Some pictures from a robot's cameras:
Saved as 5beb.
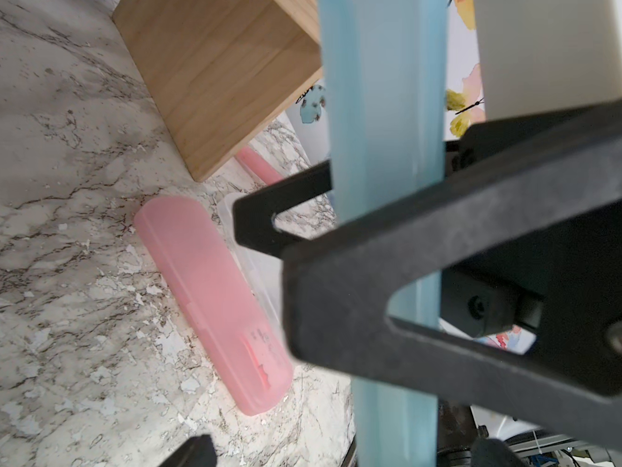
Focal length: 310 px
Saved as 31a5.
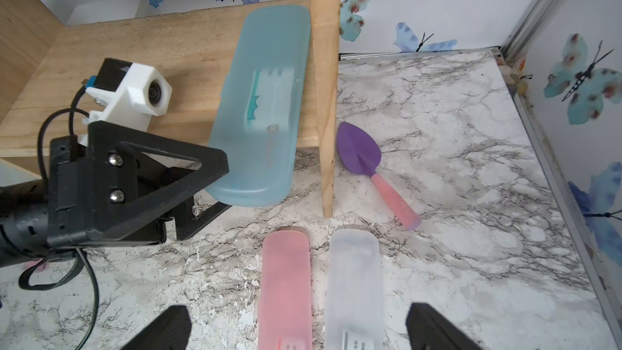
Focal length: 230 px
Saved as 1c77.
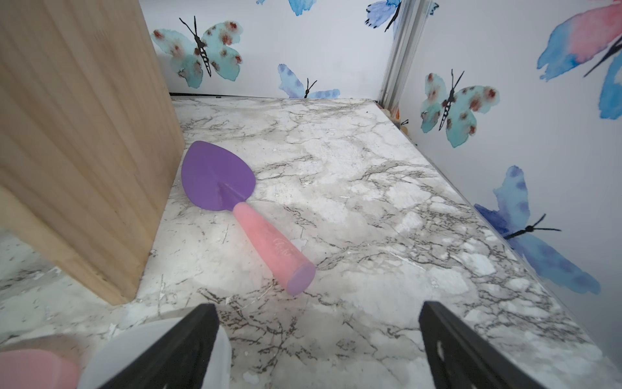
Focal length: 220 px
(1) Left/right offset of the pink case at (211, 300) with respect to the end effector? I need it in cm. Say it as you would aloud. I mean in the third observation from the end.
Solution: left: twelve centimetres
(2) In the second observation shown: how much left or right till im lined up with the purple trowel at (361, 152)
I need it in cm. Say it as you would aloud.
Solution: right: thirteen centimetres
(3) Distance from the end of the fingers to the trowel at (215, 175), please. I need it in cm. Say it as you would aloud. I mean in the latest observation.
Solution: twenty centimetres
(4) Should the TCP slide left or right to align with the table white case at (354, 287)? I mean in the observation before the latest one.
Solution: right
